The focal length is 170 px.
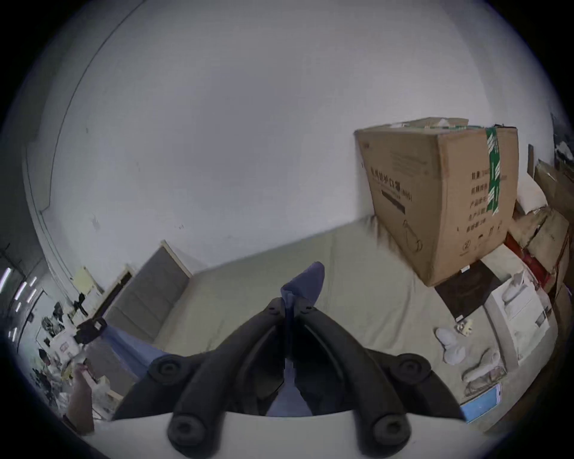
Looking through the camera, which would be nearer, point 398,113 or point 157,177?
point 398,113

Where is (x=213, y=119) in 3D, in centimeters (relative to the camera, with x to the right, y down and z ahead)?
(-39.1, -58.9, 73.1)

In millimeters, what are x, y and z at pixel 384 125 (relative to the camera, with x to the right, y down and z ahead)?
(518, -558, 697)

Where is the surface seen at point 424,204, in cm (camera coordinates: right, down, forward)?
(40.1, -7.3, 38.6)

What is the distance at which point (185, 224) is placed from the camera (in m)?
1.06

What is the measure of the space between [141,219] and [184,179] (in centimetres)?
59.8

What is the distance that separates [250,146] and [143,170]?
82.2cm

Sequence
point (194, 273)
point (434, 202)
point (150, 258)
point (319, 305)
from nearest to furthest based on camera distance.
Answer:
point (434, 202) < point (319, 305) < point (150, 258) < point (194, 273)

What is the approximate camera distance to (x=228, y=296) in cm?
87.0

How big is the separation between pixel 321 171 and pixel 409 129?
21.48 inches

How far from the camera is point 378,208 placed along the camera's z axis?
33.67 inches

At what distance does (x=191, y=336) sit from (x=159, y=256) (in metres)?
0.70

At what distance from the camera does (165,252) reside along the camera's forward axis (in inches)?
43.90

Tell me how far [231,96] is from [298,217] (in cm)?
78.0

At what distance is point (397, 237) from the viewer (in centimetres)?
67.2

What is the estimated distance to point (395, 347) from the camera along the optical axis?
34.9cm

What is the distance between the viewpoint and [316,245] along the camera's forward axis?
0.95 metres

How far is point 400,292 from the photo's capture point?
0.49 m

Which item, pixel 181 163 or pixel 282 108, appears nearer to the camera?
pixel 282 108

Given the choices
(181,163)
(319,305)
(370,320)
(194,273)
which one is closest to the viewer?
(370,320)

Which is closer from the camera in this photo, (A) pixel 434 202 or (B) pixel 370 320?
(A) pixel 434 202

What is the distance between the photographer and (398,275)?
549 mm

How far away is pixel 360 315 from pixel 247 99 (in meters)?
1.06
